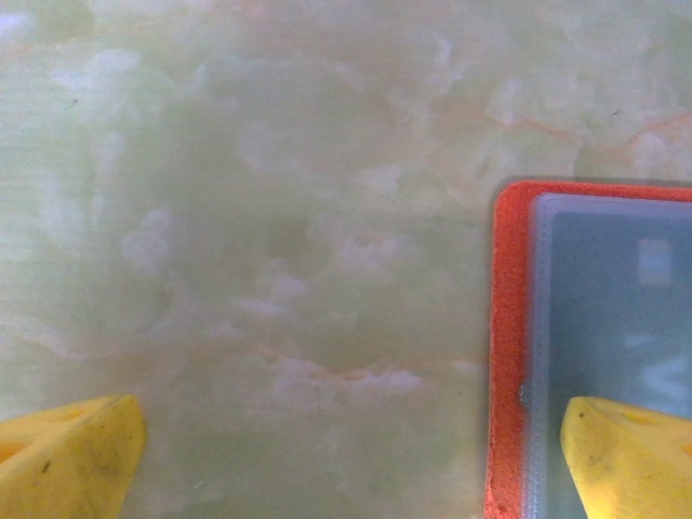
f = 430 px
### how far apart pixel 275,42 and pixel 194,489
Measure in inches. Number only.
4.2

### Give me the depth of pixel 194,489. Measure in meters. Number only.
0.096

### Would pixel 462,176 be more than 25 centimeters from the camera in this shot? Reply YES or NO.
NO

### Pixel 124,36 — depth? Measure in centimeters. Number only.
9.8

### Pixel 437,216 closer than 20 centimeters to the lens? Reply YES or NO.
YES

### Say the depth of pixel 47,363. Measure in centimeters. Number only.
9.4

